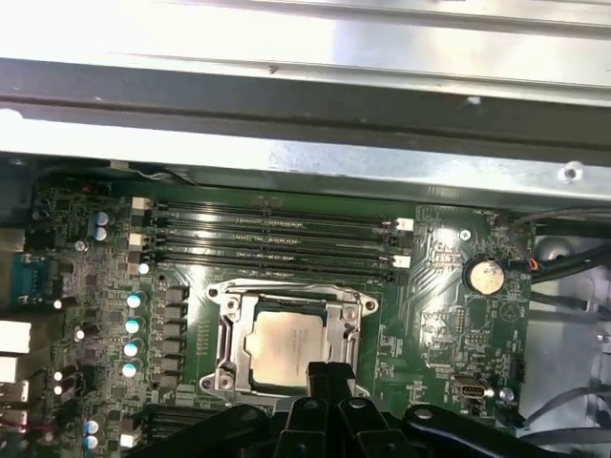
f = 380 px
The z-distance from the camera to the cpu at 291,343 is 222 millimeters.
Looking at point 57,143 and point 140,306, the one further back is point 140,306.
The z-distance from the camera to point 221,218 is 228 millimeters.
The distance from the camera to point 268,136 is 77 millimeters.
From the viewpoint of this photo, point 153,203 is 218 millimeters away.
Looking through the camera, point 526,397 is about 244 millimeters away.
Seen from the camera, point 507,381 lies at a depth of 231 millimeters.
The vector from point 153,203 to the cpu at 291,343 has a length of 114 millimeters.
